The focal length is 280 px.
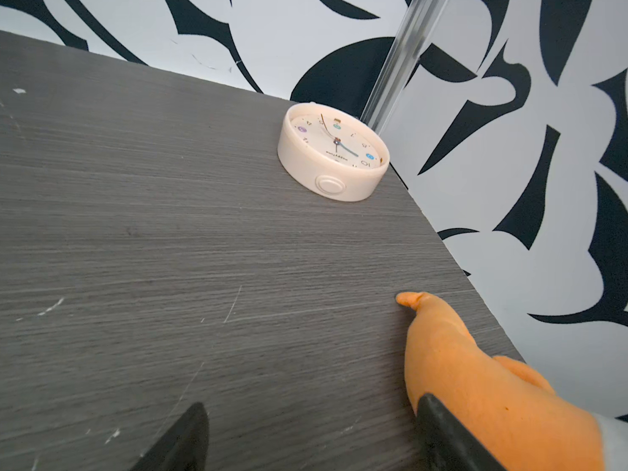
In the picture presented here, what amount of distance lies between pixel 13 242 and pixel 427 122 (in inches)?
18.09

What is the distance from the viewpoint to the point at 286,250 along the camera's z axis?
23.1cm

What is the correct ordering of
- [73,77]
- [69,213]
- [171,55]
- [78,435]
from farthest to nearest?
[171,55] → [73,77] → [69,213] → [78,435]

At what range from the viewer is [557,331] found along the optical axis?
27.4 centimetres

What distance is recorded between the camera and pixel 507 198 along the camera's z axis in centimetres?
32.1

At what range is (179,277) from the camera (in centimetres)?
18.5

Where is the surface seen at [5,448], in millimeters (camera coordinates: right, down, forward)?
(-120, 78, 113)

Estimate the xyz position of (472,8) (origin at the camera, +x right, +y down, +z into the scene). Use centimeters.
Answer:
(20.3, -26.9, 36.3)

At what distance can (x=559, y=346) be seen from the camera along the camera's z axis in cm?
27.1

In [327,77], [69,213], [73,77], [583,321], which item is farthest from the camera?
[327,77]

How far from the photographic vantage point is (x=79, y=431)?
12.2 cm

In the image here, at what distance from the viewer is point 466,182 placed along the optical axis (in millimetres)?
368

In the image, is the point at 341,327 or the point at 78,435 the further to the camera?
the point at 341,327

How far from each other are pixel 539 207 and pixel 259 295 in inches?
11.76

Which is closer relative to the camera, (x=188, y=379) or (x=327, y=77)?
(x=188, y=379)

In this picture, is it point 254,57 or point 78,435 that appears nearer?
point 78,435

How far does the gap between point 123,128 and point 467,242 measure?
40.1 cm

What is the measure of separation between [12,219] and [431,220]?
429mm

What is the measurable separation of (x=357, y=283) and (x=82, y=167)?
0.227 m

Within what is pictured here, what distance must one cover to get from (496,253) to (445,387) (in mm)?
247

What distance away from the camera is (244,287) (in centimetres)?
19.4

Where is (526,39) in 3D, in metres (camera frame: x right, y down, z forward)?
(0.231, -0.197, 0.305)

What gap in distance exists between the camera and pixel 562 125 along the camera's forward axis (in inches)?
10.80
